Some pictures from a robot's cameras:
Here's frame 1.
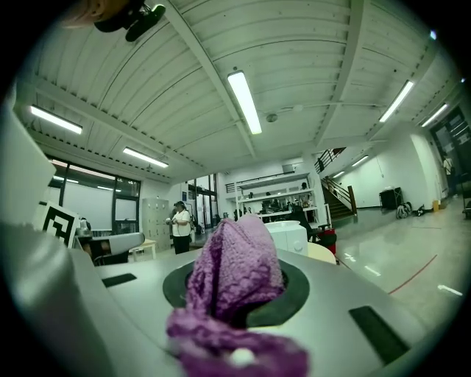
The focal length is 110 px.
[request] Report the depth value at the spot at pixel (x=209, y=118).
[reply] 6.1 feet
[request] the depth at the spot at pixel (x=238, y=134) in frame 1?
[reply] 8.0 feet
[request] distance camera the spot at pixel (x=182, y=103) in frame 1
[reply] 4.6 feet
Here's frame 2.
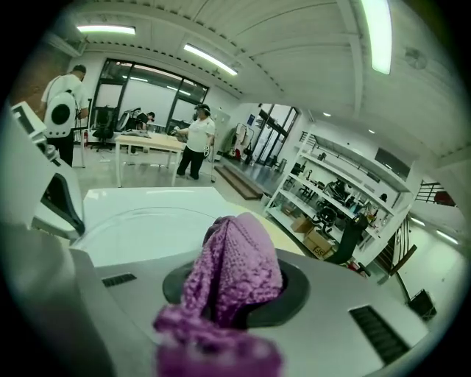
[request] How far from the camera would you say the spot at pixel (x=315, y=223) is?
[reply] 4.7 feet
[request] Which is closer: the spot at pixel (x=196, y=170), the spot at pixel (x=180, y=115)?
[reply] The spot at pixel (x=196, y=170)
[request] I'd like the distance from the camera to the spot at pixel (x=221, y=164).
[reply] 14.0 feet
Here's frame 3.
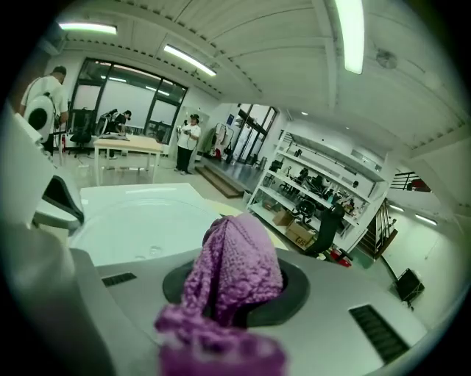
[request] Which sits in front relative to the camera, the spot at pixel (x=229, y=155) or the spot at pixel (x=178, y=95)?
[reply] The spot at pixel (x=178, y=95)
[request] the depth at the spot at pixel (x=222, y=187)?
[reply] 9.2 feet
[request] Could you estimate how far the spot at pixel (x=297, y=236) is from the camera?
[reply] 5.4 feet
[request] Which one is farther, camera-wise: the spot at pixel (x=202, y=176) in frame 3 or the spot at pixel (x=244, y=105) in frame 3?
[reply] The spot at pixel (x=244, y=105) in frame 3
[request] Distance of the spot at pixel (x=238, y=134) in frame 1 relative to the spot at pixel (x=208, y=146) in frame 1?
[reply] 2.8 feet
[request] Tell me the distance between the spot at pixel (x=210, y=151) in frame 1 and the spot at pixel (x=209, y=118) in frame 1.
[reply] 4.0 feet
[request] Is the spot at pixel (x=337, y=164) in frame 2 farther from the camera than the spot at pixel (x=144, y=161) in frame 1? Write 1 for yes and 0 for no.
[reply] 1
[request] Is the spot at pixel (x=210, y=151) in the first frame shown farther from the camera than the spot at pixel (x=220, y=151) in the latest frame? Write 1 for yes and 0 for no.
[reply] 0
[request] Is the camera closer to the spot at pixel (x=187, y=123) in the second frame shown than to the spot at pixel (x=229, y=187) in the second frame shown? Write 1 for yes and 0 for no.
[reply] 0
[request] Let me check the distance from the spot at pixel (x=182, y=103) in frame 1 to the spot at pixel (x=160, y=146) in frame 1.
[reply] 4.3 feet
